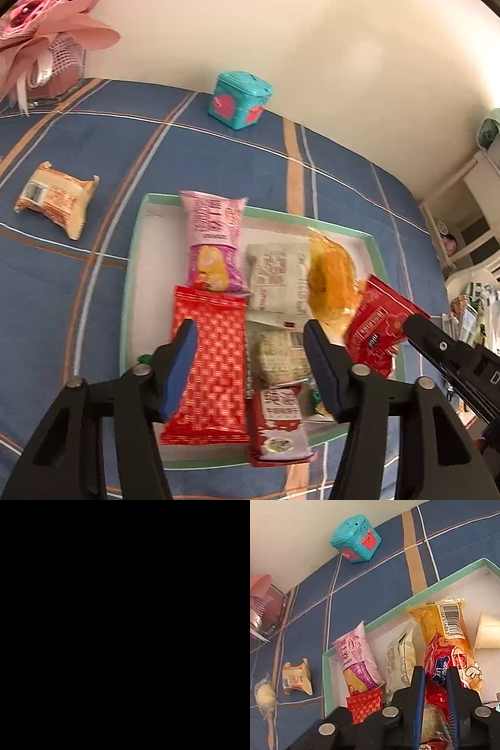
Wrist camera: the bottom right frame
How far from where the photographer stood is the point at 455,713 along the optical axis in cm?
7.4

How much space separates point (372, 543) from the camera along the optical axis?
434 mm

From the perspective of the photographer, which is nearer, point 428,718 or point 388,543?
point 428,718

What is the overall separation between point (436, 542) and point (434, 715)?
284 millimetres

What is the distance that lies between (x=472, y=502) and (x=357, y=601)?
309mm

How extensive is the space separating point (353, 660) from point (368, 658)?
21 millimetres

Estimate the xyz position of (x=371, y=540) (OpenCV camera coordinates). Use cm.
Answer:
(-1.5, -18.5, 43.2)

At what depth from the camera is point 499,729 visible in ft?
0.19

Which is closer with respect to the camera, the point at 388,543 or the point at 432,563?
the point at 432,563

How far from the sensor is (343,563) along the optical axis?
20.06 inches

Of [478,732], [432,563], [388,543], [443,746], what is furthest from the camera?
[388,543]

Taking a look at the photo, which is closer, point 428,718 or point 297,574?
point 428,718

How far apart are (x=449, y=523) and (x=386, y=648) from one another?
0.845 feet

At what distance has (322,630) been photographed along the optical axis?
427 millimetres

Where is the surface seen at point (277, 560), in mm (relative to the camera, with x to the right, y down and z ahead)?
(-322, -194, 583)

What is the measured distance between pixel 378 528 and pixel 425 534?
0.17 m

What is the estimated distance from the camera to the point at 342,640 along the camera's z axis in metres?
0.30

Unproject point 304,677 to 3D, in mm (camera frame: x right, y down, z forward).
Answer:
(-135, 96, 362)

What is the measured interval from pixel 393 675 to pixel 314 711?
0.20 m

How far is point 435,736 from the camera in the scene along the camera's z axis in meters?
0.18

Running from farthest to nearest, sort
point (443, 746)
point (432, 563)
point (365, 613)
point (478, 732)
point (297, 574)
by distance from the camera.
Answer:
point (297, 574) → point (365, 613) → point (432, 563) → point (443, 746) → point (478, 732)

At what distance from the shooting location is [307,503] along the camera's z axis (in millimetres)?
448

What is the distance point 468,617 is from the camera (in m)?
0.24
